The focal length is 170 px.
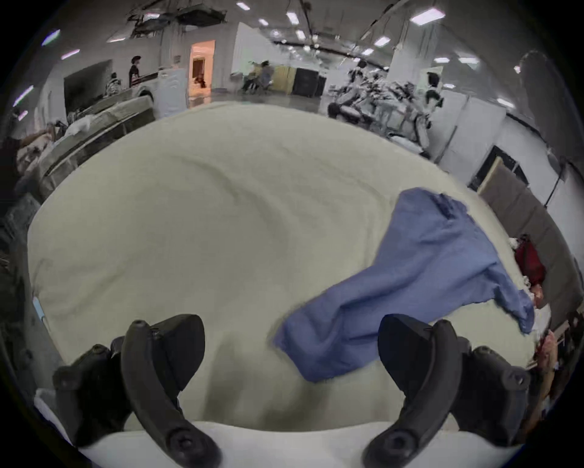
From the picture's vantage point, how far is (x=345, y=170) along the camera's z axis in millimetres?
315

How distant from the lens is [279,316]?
0.400 feet

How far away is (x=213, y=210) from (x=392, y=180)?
14.63 inches

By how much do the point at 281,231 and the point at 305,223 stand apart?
31mm

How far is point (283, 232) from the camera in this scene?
7.00 inches

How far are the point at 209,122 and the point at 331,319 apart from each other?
1.897 ft

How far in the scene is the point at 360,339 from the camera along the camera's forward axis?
0.122 meters

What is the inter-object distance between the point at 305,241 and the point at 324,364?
0.376 ft

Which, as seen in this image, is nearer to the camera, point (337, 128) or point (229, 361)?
point (229, 361)

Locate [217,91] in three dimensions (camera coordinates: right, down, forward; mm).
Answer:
(-2786, -5339, 4580)

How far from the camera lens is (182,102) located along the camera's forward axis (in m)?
1.617

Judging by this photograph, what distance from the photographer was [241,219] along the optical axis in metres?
0.180

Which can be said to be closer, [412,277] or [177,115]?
[412,277]

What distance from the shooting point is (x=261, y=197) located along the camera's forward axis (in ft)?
0.688

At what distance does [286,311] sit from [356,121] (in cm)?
386.0

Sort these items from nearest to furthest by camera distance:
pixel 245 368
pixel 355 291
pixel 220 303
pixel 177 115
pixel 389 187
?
pixel 245 368 → pixel 220 303 → pixel 355 291 → pixel 389 187 → pixel 177 115

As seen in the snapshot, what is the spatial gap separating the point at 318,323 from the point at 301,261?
0.058 m

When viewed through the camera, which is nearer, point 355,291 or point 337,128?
point 355,291

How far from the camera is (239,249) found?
0.510ft

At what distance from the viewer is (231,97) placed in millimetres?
3870

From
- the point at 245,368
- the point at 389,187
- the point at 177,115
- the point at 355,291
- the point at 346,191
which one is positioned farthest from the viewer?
the point at 177,115

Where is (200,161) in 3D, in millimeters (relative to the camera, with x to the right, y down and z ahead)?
(-157, -126, 253)

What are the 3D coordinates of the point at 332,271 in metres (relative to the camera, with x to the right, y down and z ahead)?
(0.038, 0.034, 0.157)
